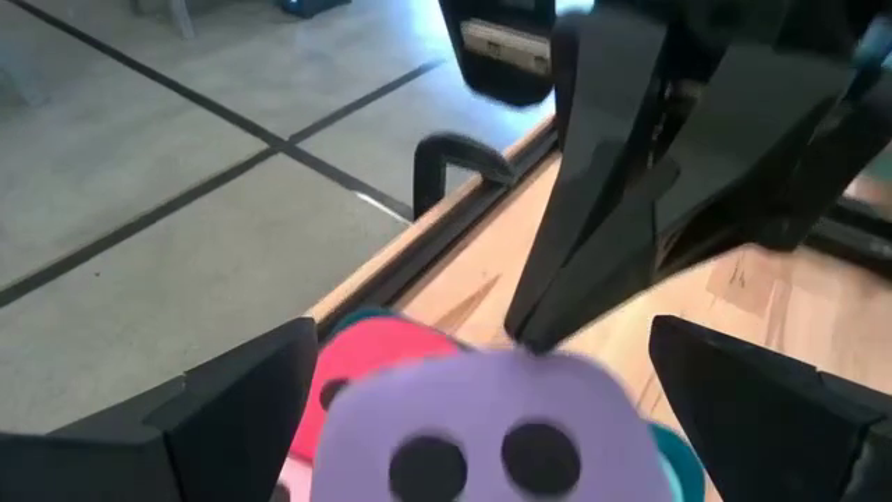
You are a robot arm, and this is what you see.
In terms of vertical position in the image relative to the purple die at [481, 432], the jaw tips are further up.
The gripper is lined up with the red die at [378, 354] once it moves 0.043 metres to the left and 0.060 metres down.
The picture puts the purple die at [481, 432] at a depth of 0.101 metres.
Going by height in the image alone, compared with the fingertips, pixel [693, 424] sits lower.
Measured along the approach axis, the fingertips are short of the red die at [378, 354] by 0.085 metres.
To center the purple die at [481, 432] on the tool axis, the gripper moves 0.003 metres to the left and 0.017 metres down.
